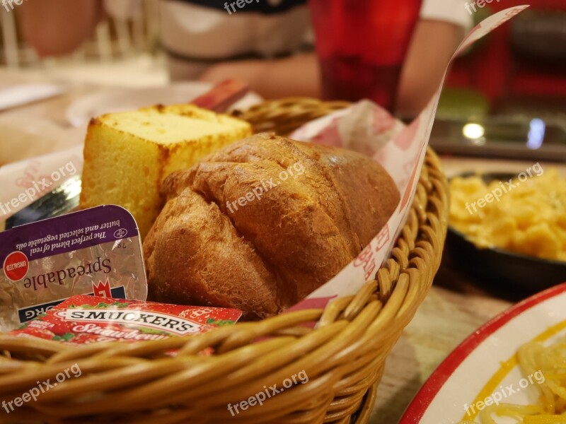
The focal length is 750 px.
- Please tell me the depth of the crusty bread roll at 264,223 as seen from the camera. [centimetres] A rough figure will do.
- ~27 centimetres
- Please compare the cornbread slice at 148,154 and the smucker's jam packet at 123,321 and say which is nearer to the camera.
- the smucker's jam packet
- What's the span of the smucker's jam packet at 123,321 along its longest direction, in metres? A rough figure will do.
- ~0.08 metres
